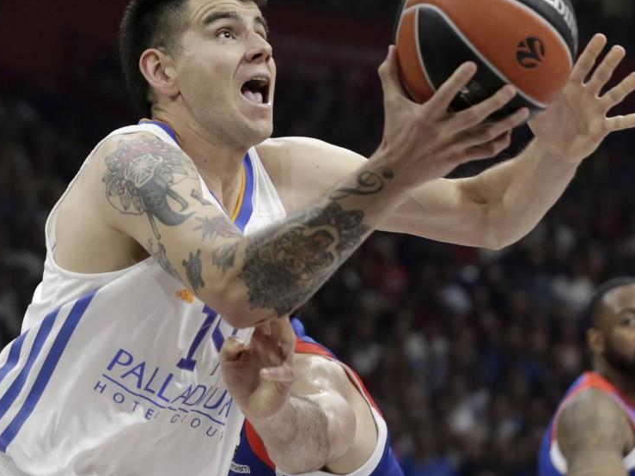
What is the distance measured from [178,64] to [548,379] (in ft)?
56.4

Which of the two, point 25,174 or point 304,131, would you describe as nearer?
point 25,174

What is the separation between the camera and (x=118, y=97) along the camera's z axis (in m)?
26.6

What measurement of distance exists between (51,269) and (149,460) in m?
0.51

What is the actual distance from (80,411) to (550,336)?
18817mm

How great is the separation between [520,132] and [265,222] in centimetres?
2275

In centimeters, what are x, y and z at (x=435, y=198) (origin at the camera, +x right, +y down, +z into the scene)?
(33, -11, 744)

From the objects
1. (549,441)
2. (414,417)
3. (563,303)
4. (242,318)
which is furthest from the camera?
(563,303)

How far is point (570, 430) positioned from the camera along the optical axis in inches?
411

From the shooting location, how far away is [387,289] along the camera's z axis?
2435 cm

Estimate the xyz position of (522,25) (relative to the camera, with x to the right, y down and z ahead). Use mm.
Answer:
(418, -434, 5382)

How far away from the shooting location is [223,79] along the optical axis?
6455mm

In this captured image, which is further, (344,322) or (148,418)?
(344,322)

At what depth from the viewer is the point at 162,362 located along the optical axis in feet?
20.3

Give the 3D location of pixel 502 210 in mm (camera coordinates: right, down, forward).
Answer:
(517, -78, 7373)

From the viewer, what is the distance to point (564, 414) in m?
10.6

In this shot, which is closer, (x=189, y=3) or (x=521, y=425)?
(x=189, y=3)

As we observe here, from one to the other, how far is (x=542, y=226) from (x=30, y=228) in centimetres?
891

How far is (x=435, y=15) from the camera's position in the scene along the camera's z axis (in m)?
5.45

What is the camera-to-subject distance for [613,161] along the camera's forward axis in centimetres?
3295

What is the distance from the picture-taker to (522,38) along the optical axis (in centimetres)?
534

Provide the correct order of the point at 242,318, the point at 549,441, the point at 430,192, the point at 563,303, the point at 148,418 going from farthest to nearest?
the point at 563,303, the point at 549,441, the point at 430,192, the point at 148,418, the point at 242,318

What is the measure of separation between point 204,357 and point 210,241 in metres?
1.02
